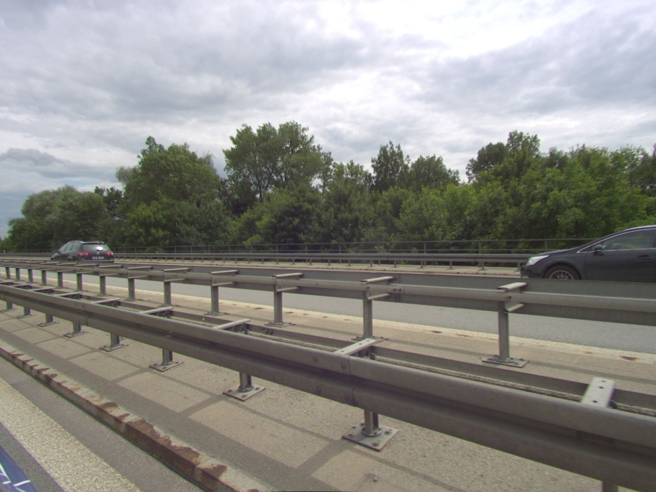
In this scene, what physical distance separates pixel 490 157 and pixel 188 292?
6151 cm

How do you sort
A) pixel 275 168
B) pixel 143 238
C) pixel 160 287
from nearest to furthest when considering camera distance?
1. pixel 160 287
2. pixel 143 238
3. pixel 275 168

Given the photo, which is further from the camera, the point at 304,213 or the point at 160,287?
the point at 304,213

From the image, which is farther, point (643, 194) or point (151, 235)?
point (151, 235)

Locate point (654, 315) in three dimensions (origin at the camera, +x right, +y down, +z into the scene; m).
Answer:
(2.36, 0.49, 3.06)

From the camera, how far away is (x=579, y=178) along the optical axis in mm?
24765

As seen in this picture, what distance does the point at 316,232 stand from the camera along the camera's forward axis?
33423 millimetres

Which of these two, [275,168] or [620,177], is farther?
[275,168]

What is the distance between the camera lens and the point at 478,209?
92.8 feet

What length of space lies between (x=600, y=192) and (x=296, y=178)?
5109cm

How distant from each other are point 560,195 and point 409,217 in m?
13.4

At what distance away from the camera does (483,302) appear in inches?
150

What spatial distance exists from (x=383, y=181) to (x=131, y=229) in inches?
1578

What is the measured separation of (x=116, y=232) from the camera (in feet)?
235

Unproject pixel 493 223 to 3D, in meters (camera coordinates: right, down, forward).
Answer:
(11.26, -1.48, 28.29)

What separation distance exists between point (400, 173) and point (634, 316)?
52.3 m

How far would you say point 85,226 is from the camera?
71.3 metres

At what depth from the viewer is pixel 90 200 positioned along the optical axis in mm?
72929

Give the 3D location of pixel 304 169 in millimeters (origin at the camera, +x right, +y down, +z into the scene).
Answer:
(-4162, -12613, 69800)

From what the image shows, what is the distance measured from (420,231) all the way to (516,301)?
2611 centimetres

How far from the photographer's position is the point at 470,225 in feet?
95.3

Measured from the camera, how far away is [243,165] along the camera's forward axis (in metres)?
72.9

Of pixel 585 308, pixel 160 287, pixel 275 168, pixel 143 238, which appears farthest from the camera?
pixel 275 168
